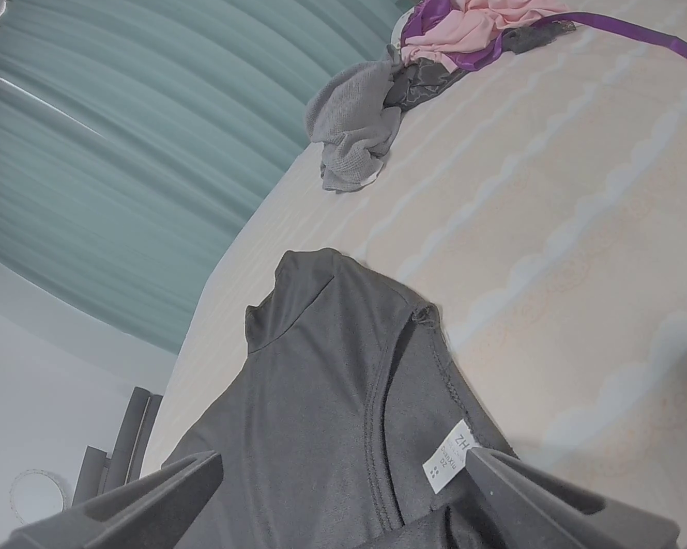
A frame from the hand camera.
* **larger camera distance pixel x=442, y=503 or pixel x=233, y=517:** pixel x=233, y=517
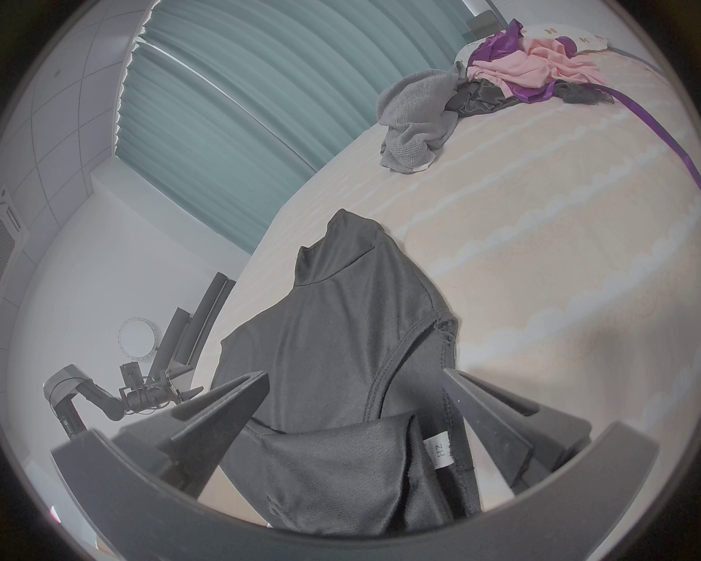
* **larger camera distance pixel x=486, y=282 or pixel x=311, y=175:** pixel x=311, y=175
